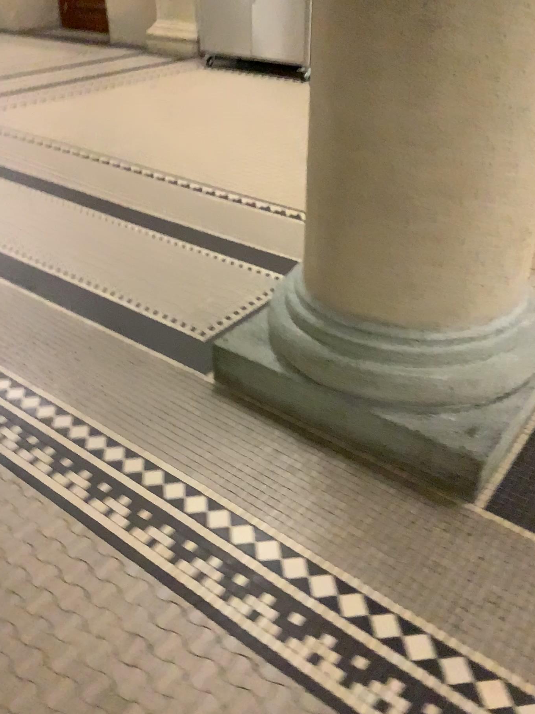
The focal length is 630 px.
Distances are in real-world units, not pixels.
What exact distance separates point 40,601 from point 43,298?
1.18 metres

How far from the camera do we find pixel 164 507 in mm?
1278

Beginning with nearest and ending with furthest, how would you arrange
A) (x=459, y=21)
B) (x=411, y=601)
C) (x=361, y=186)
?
(x=459, y=21), (x=411, y=601), (x=361, y=186)

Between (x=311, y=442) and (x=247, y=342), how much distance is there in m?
0.32

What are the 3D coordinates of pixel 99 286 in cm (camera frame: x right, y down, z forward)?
(-56, -24, 209)

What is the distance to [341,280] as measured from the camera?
1.37m

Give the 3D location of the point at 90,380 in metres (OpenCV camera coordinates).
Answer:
(-0.46, 0.06, 1.64)

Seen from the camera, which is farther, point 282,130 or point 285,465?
point 282,130

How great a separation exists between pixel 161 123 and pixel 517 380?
3.21 m

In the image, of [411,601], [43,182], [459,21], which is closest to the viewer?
[459,21]

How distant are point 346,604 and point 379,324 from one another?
575mm

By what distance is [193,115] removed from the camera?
13.6 feet

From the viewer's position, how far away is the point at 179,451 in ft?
4.66

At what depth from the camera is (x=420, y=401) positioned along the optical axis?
1341mm

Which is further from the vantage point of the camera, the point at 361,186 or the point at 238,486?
the point at 238,486

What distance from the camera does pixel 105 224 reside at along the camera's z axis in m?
2.57

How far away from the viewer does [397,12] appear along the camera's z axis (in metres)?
1.04

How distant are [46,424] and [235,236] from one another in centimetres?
121

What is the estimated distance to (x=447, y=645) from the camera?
103 centimetres

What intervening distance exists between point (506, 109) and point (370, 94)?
24 cm

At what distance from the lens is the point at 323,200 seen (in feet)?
4.39

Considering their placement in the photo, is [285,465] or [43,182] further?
[43,182]

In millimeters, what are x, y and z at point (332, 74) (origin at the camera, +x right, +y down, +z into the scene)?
(123, -535, 1174)
